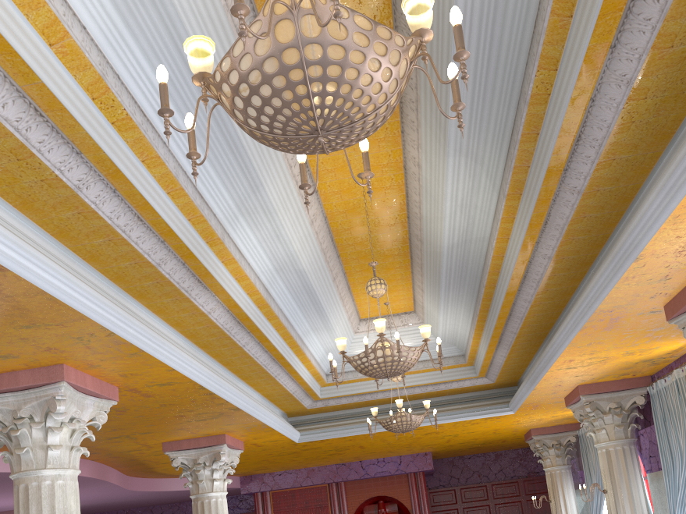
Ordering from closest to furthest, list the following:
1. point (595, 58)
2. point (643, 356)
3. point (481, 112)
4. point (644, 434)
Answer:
point (595, 58)
point (481, 112)
point (643, 356)
point (644, 434)

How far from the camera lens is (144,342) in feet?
18.7

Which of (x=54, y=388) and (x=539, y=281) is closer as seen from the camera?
(x=54, y=388)

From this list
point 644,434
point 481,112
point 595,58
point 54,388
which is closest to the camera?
point 595,58

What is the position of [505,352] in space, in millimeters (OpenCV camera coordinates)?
(2392, 1389, 9797)

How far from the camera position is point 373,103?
248 cm

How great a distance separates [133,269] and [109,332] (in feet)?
1.95

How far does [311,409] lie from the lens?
12.1 m

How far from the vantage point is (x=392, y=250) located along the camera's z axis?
28.8 ft

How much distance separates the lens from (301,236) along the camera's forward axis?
7251 mm

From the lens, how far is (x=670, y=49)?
390 centimetres

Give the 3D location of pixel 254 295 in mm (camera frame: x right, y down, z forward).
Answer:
(-954, 419, 7281)

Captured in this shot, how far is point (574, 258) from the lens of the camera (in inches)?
258

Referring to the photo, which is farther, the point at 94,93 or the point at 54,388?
the point at 54,388

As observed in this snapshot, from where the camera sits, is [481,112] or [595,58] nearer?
[595,58]

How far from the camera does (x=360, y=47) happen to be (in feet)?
7.67

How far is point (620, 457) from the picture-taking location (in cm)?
957

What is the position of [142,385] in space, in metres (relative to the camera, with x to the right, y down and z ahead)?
(-2.09, 1.31, 6.85)

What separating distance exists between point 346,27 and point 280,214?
4274 mm

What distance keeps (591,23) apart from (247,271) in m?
3.93

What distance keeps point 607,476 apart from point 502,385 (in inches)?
111

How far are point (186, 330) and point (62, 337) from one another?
198 centimetres

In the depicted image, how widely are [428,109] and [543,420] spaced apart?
921cm
